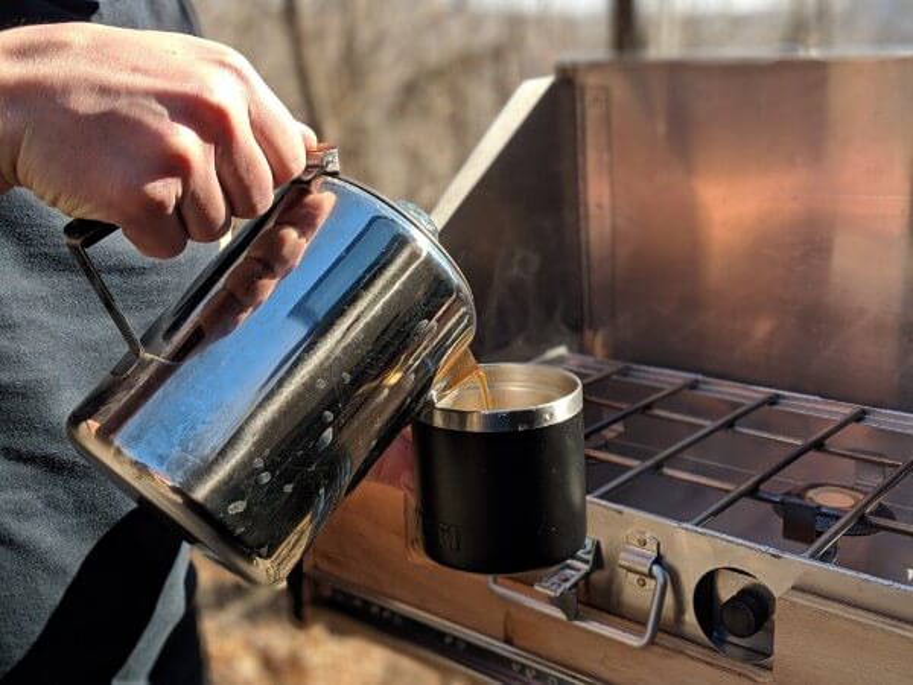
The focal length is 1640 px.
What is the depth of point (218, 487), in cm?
77.3
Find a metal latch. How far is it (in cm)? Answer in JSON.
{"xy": [586, 565], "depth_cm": 94.0}
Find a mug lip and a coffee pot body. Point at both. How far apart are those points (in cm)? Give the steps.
Mug lip: pixel (513, 414), depth ≈ 83.6 cm
Coffee pot body: pixel (277, 370), depth ≈ 78.3 cm
Gap across the image ≈ 11.7 cm
Depth gap = 83.6 − 78.3 = 5.3 cm
Total distance = √(gap across the image² + depth gap²) = √(11.7² + 5.3²) = 12.8 cm
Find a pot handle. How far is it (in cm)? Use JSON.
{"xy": [79, 253], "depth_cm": 78.2}
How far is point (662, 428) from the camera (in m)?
1.164
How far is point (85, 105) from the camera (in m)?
0.737
